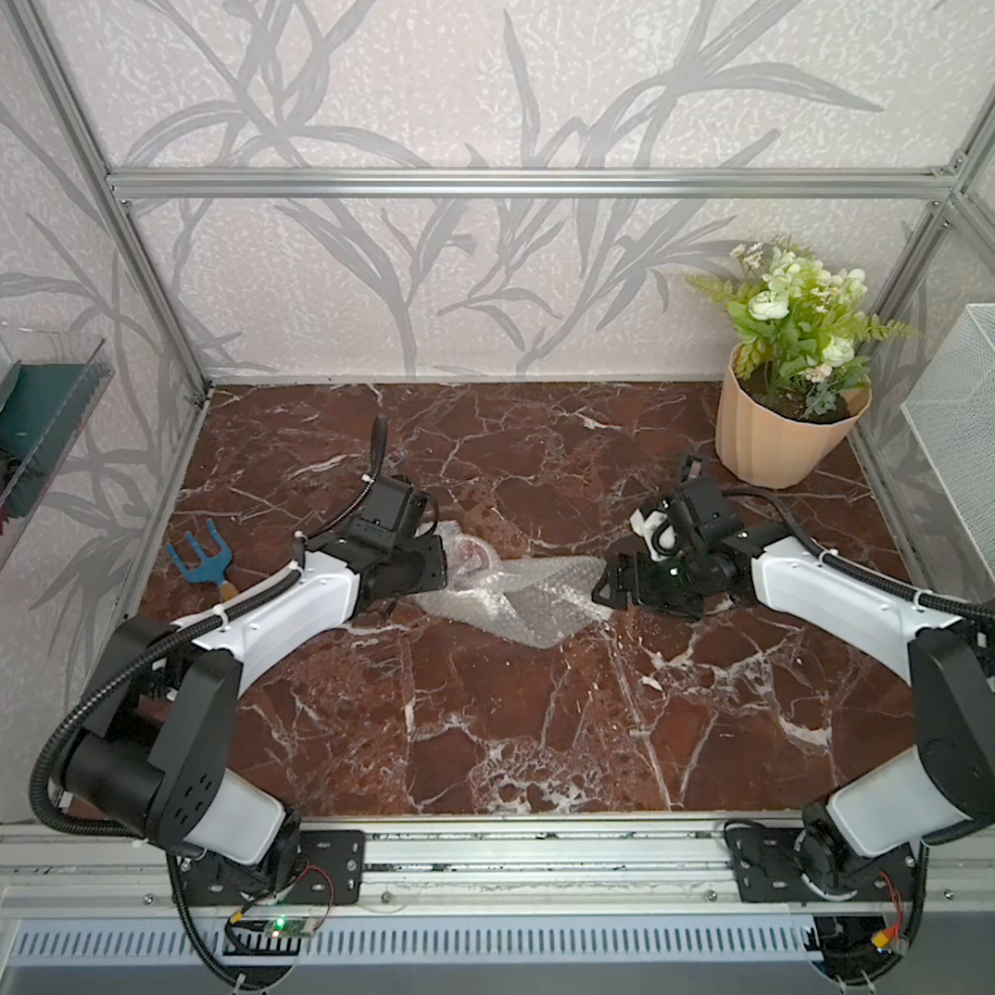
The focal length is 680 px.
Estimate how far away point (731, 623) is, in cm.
94.0
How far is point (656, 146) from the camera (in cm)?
94.5
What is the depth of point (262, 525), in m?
1.040
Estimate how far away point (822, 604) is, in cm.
57.7
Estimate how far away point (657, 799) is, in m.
0.799
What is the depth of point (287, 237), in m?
1.052
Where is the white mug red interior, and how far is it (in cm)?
(470, 559), 91.8 cm
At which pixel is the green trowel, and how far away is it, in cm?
(20, 437), 72.9 cm
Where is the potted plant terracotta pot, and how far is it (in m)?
(795, 379), 1.035 m
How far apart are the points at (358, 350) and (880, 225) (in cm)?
86.5
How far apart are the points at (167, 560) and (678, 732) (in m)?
0.749
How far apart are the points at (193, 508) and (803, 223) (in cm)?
104.2
